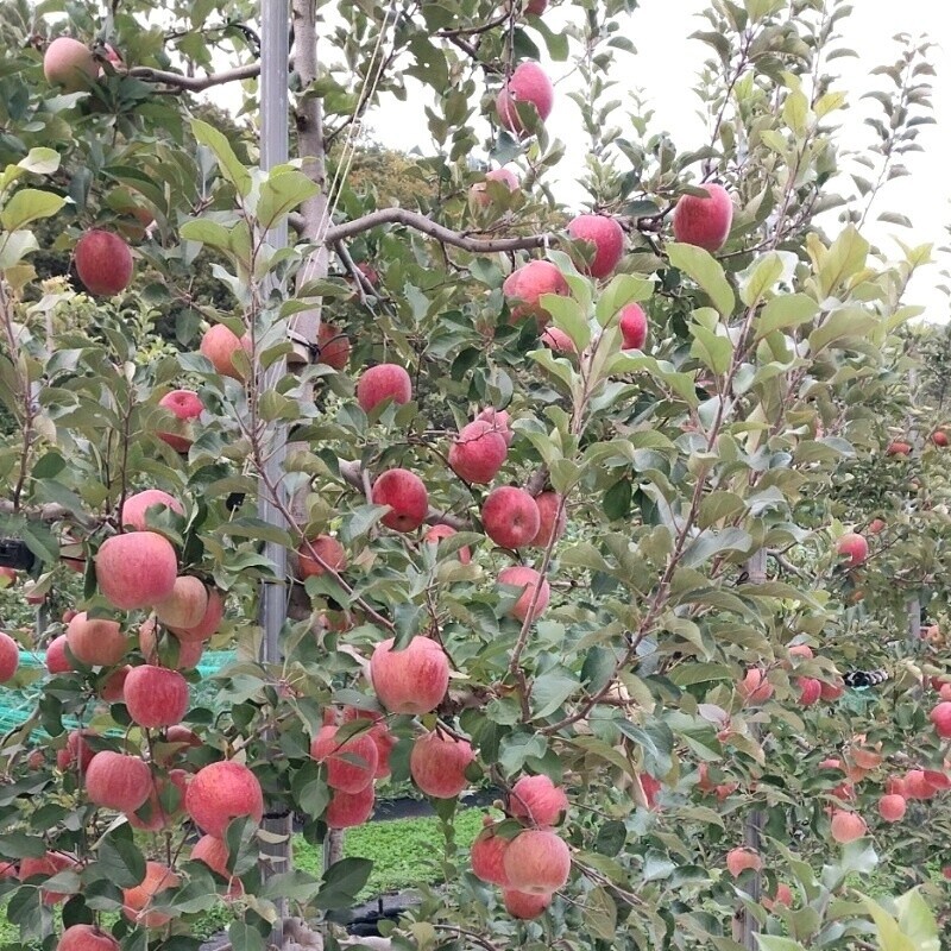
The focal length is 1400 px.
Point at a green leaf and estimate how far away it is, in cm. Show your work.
Location: (222, 156)
Edges: (196, 119), (249, 191)
Span in the image = sqrt((249 - 196)^2 + (191 - 119)^2) = 89 px
True span ≈ 8.0 cm
Depth = focal length * true span / span in the image = 1400 * 8.0 / 89 = 125.8 cm
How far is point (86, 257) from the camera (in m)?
1.766
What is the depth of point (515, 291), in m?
1.690
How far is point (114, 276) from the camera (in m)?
1.796
